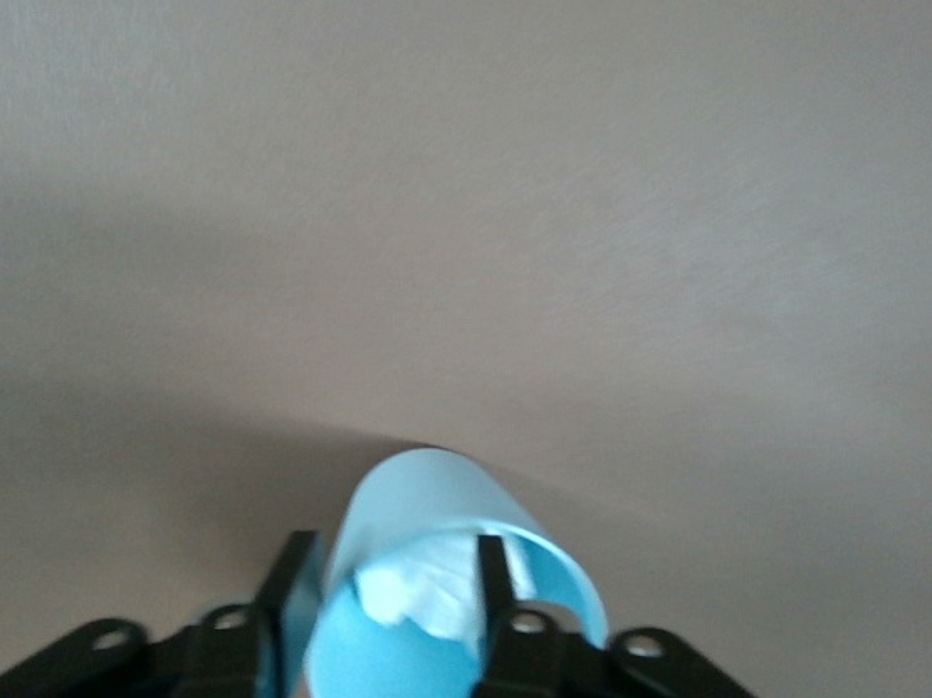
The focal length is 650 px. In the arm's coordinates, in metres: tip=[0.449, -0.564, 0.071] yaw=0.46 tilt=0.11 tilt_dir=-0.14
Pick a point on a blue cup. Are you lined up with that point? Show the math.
Blue cup: pixel (398, 677)
Spot straight below the gripper: (393, 548)
Error right in the picture ~ 0.001 m
Error up in the picture ~ -0.034 m
Picture right, in the arm's axes = (cos(yaw), sin(yaw)) = (cos(0.46), sin(0.46)) = (0.896, 0.444)
Picture up, in the arm's axes = (-sin(yaw), cos(yaw)) = (-0.444, 0.896)
Move = error right * picture right + error up * picture up = 0.001 * (0.896, 0.444) + (-0.034) * (-0.444, 0.896) = (0.016, -0.030) m
Goal = tip + move = (0.449, -0.564) + (0.016, -0.030) = (0.465, -0.594) m
Length of the move = sqrt(0.016**2 + (-0.030)**2) = 0.034 m
Lined up (within 0.02 m)? 0.034 >= 0.02, so no
